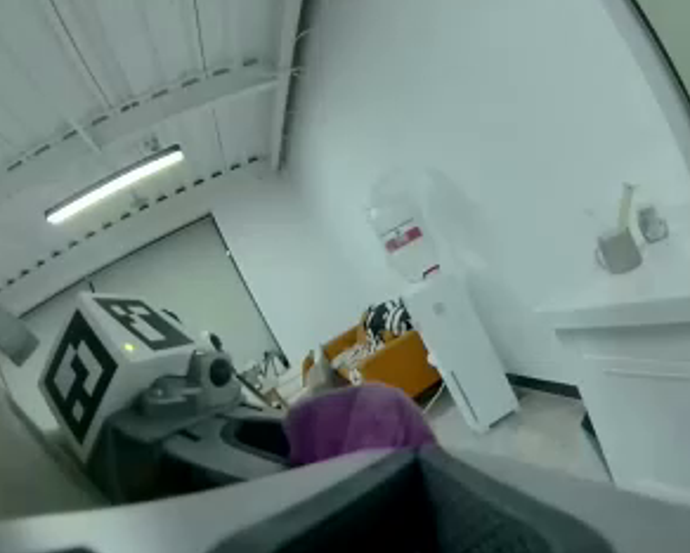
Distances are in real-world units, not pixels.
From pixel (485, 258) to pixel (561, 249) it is 0.47 m.
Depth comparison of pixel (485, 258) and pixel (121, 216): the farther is pixel (121, 216).
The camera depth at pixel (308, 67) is 2.52 m.
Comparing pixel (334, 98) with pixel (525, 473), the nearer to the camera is pixel (525, 473).
